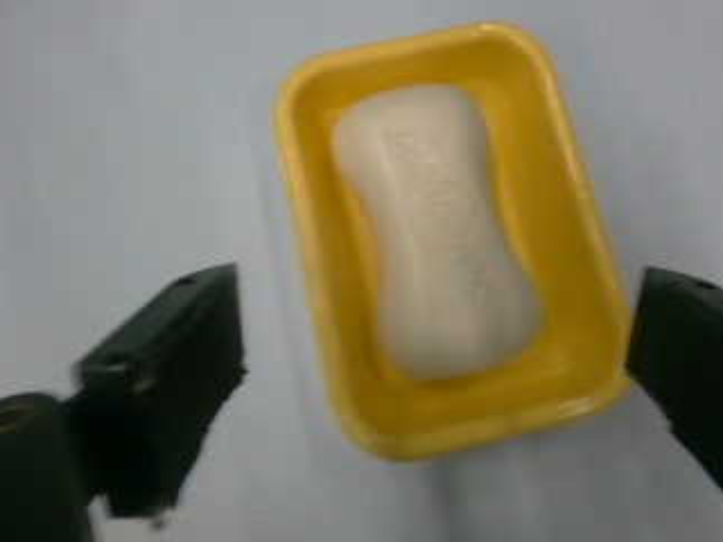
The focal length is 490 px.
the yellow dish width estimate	92 millimetres.
